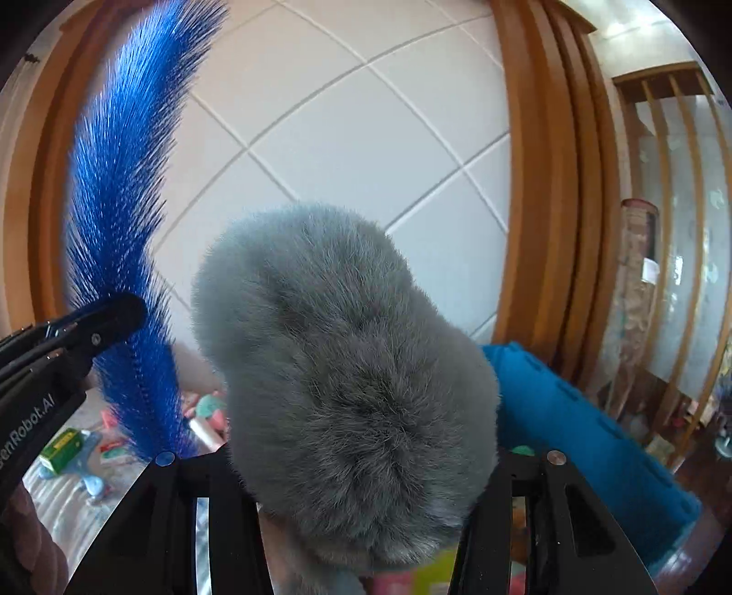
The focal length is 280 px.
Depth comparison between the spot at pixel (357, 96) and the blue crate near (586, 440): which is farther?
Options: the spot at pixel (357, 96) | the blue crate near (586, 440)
the spot at pixel (357, 96)
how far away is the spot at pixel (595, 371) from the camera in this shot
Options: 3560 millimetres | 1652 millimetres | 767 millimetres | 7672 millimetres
767 millimetres
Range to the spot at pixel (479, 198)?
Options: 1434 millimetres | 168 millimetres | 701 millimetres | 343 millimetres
701 millimetres
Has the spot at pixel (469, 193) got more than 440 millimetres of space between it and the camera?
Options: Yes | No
Yes
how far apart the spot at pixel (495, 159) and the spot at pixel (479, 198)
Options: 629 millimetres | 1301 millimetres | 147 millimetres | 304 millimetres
147 millimetres
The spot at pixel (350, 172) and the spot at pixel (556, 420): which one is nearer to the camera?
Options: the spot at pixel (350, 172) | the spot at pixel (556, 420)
the spot at pixel (556, 420)
